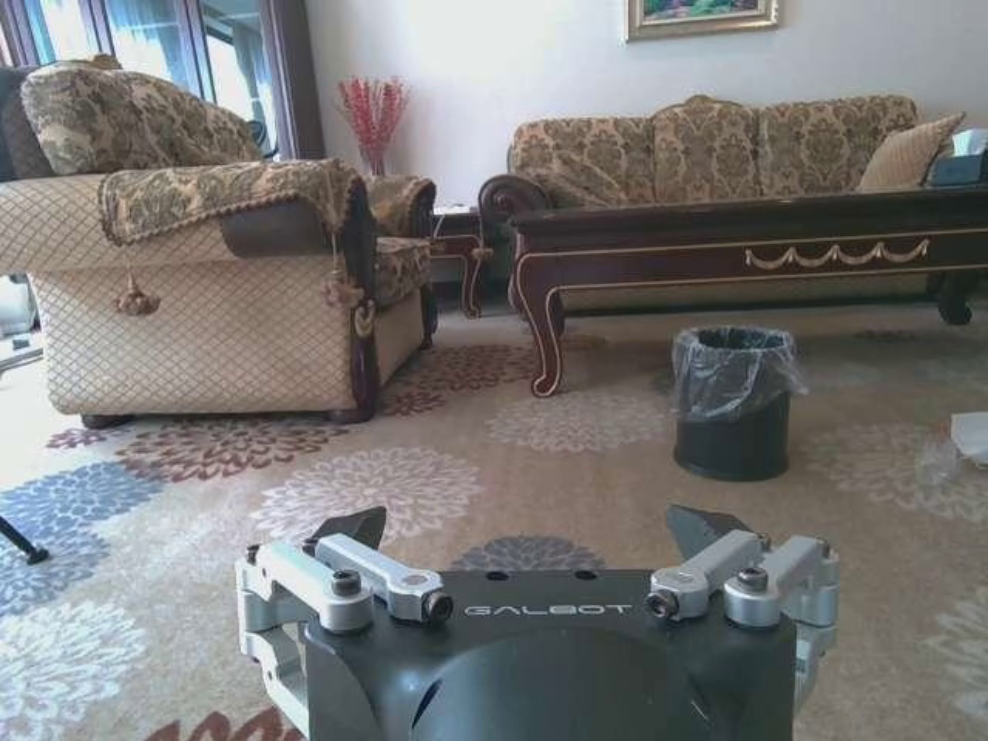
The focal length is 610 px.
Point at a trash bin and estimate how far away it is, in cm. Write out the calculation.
Position in the image: (735, 371)
Endpoints: (673, 404), (788, 404)
Apparent span = 788 - 673 = 115 px
Real span ≈ 20.7 cm
Distance from the camera = focal length · real span / apparent span = 610 · 20.7 / 115 = 109.8 cm
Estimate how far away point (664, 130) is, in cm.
318.7
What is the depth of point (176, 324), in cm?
156.6
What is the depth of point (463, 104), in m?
3.491
